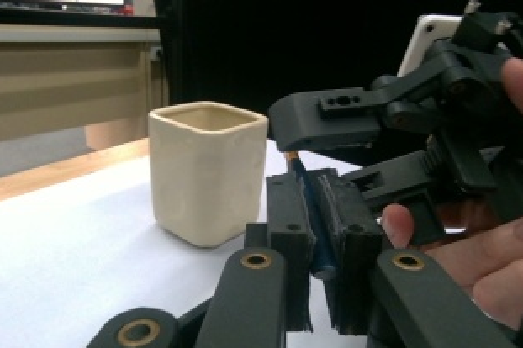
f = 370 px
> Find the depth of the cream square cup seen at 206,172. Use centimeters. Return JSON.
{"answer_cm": 28.2}
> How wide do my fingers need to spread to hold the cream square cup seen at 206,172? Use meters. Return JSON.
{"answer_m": 0.097}
